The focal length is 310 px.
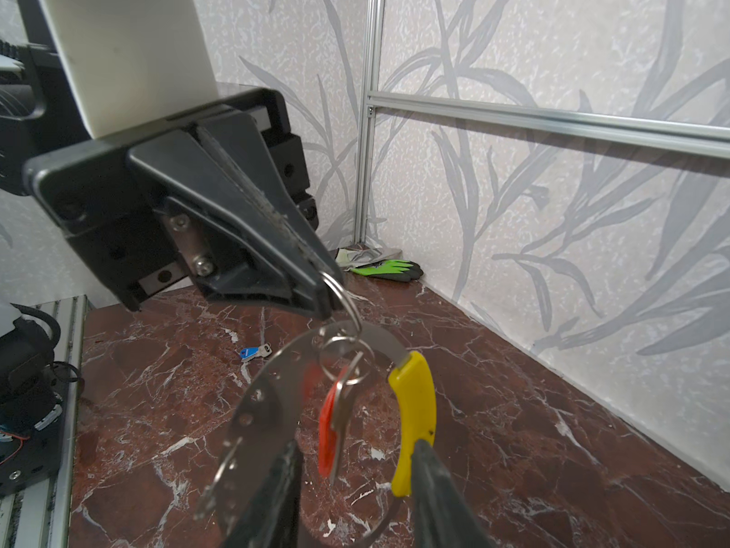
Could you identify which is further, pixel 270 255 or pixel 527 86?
pixel 527 86

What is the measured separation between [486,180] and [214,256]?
0.641m

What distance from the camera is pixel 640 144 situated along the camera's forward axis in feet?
1.408

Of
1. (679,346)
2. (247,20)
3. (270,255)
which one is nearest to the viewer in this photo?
(270,255)

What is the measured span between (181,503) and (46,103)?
39.2cm

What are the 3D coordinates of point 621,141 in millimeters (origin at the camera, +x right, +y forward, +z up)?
(354, 444, 172)

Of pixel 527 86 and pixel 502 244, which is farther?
pixel 502 244

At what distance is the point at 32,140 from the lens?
151 millimetres

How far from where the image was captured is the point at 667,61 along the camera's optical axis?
0.421 m

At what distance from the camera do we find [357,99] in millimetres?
851

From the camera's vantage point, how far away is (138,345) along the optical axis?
546 millimetres

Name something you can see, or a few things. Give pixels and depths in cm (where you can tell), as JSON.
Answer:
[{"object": "red-orange key", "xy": [325, 429]}, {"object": "keyring", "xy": [258, 408]}, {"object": "blue key", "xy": [255, 352], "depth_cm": 55.7}]

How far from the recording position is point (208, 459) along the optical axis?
39.4 centimetres

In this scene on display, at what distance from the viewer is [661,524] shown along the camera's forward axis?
38.6cm

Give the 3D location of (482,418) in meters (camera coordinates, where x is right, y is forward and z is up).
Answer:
(0.181, 0.486, -0.211)

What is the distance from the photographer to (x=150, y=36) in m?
0.104

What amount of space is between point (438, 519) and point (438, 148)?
0.757 meters

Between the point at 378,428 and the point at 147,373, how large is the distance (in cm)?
38.8
